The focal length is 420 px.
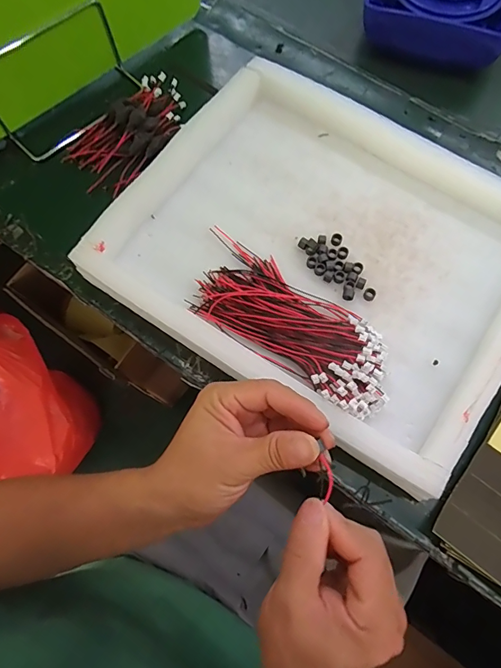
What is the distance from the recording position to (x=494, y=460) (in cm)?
32.9

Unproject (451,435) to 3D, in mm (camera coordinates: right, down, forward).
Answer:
(153, 77, 305)

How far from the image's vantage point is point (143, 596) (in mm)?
362

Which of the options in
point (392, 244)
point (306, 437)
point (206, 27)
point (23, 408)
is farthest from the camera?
point (23, 408)

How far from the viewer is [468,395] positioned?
0.316 metres

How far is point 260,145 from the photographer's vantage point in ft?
1.411

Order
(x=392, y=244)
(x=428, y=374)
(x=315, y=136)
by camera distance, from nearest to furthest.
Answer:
1. (x=428, y=374)
2. (x=392, y=244)
3. (x=315, y=136)

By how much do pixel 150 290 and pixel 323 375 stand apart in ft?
0.553

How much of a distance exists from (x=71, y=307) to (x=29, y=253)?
49.3 centimetres

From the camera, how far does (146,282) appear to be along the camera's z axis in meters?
0.378

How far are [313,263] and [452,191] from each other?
0.153m

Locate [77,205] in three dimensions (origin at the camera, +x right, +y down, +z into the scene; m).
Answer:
(-0.172, -0.128, 0.437)

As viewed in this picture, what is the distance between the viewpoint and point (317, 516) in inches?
8.84

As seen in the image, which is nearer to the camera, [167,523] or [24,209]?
[167,523]

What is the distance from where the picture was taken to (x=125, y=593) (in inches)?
14.00

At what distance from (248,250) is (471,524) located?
0.297 meters

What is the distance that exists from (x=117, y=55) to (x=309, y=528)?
1.680ft

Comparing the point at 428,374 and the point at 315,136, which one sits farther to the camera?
the point at 315,136

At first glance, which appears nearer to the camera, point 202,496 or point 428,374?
point 202,496

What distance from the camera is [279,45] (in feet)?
1.657

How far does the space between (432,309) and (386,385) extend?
87 millimetres

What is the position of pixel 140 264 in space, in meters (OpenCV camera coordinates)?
(-0.098, -0.062, 0.387)

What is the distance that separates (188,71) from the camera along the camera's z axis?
54.9cm
